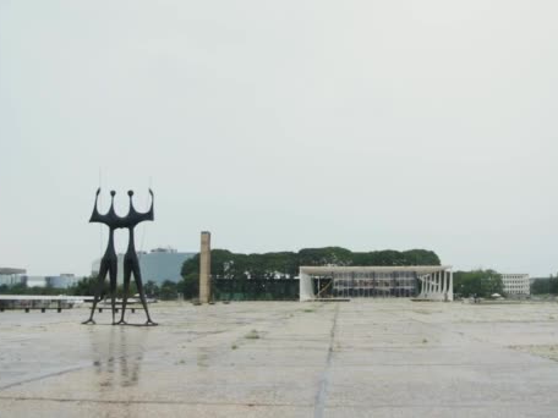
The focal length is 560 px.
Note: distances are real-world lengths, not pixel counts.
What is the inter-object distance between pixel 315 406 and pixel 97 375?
365cm

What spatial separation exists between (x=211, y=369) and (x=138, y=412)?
3176 millimetres

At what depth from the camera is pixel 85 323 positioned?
21835 mm

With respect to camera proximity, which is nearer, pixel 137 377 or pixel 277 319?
pixel 137 377

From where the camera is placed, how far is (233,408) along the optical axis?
5476 millimetres

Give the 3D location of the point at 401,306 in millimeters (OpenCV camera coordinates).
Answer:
(11711, 9273, 52556)

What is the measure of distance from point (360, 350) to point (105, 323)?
14.8m

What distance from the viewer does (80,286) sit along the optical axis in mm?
80098

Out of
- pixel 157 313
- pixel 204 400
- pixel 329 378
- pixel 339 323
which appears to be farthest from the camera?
pixel 157 313

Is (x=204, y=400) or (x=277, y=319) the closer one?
(x=204, y=400)

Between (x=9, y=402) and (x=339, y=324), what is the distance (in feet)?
53.6

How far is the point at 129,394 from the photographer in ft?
20.6

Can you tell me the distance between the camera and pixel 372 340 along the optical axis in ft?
44.7

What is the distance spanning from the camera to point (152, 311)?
40.0m

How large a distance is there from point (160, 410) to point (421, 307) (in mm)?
45212

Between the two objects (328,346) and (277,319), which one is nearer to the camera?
(328,346)

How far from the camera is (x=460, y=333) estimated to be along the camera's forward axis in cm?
1590

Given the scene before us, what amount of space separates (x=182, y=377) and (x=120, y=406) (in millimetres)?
2091

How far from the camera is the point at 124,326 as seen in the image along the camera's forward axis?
20.5m

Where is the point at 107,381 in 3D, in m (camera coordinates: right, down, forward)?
(-2.20, 2.22, 7.18)

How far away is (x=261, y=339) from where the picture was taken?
565 inches

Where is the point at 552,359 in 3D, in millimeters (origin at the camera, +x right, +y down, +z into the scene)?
(4599, 2544, 9214)

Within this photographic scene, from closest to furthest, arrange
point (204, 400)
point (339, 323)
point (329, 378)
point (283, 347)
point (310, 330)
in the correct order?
point (204, 400)
point (329, 378)
point (283, 347)
point (310, 330)
point (339, 323)
